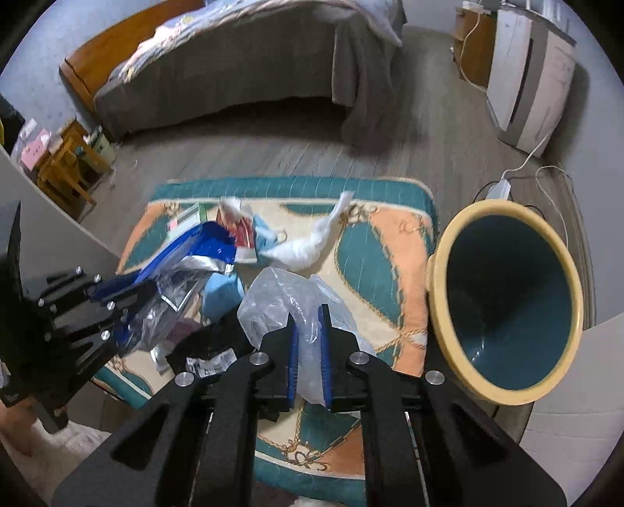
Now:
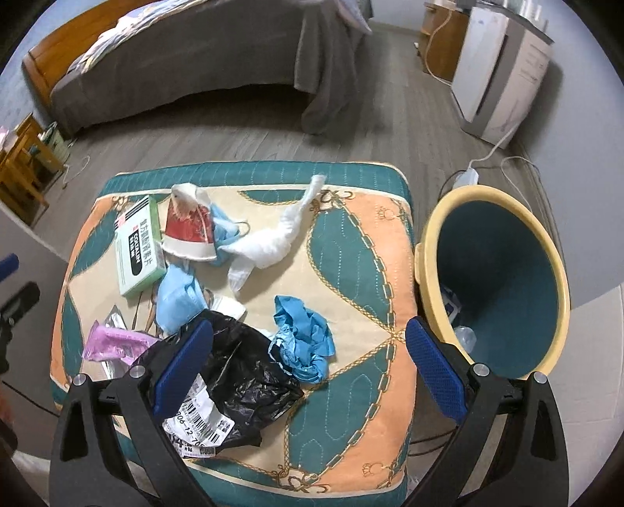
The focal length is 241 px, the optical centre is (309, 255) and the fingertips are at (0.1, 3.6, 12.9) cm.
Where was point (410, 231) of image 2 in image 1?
[429, 242]
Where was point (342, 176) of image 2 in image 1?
[369, 192]
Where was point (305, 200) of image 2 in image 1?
[334, 214]
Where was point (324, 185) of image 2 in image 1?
[352, 200]
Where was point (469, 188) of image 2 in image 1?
[488, 202]
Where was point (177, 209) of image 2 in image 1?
[224, 219]
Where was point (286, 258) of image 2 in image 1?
[315, 264]
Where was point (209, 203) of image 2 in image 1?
[252, 214]
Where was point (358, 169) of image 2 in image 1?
[385, 185]
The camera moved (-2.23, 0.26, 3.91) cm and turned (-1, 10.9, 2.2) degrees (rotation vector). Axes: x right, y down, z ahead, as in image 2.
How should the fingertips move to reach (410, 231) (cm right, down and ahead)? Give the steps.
Same point in image 1: (429, 242)
Lens distortion: too large to triangulate
Depth by eye ≈ 25.5 cm
Right of the camera ≈ 11.5 cm
Down from the camera ≈ -2.8 cm
Offset = (right, down, depth) − fingertips = (11.5, -2.8, 25.5) − (0.1, 3.6, 12.9) = (11.4, -6.4, 12.6) cm
Between the fingers? no
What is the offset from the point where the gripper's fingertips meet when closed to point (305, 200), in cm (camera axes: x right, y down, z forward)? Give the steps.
Same point in image 1: (334, 214)
Lens distortion: small
Corrected for the turn = (334, 214) rotated by (1, -10.9, -2.2) degrees = (286, 210)
Disparity in x = 286 − 305 = -19 px
Pixels from centre = 286 − 309 = -23 px
Depth = (focal length × move right − pixels from centre × move ahead) ÷ disparity = (241 × (-2.23) − (-23) × 3.91) ÷ (-19) = (-537.43 − (-89.93)) ÷ (-19) = -447.5 ÷ (-19) = 23.6 cm
Right of the camera = (x − centre x) × depth ÷ focal length = (305 − 309) × 23.6 ÷ 241 = -0.4 cm
Down from the camera = (y − centre y) × depth ÷ focal length = (200 − 255) × 23.6 ÷ 241 = -5.4 cm
Offset = (right, down, depth) − fingertips = (-0.4, -5.4, 23.6) − (0.1, 3.6, 12.9) = (-0.5, -9.0, 10.7) cm
Between the fingers? no
